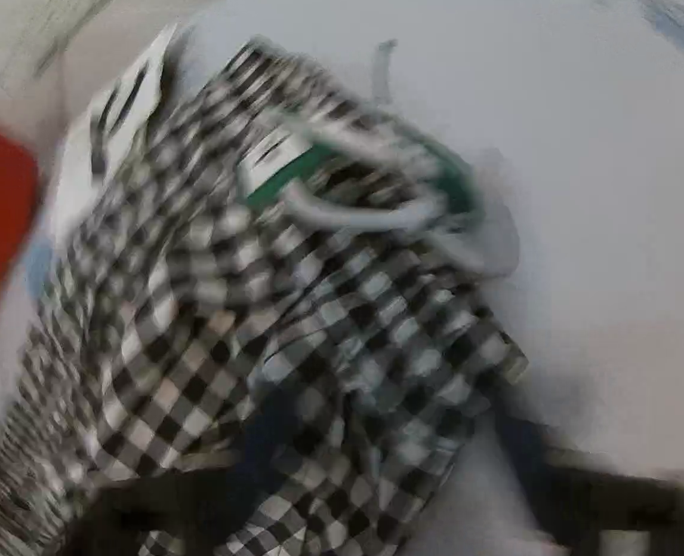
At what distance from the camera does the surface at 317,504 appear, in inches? About 4.5 inches from the camera.
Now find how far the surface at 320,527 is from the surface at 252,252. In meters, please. Close to 0.110 meters.
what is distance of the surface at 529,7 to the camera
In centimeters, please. I'd estimate 16.8 centimeters.
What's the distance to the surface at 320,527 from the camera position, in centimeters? Depth: 11.1 centimeters.
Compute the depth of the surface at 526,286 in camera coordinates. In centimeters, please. I'd say 12.3 centimeters.
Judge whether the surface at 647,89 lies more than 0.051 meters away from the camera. Yes.
